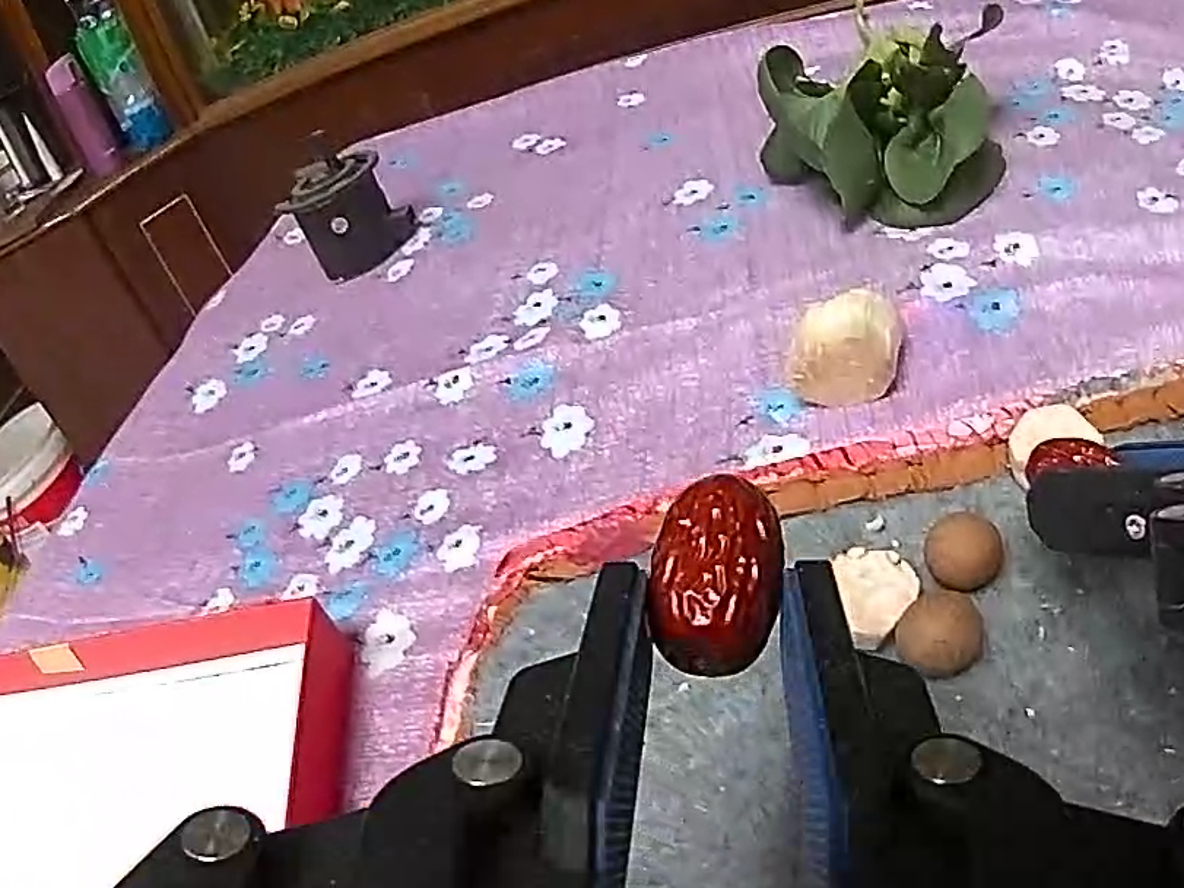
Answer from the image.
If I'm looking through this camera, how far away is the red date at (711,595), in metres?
I'd say 0.114 metres.

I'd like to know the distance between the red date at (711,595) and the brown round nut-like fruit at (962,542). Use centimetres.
They're about 13.1 centimetres apart.

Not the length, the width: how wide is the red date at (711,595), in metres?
Somewhere near 0.018 metres.

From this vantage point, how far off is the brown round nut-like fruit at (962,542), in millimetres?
Approximately 226 millimetres.

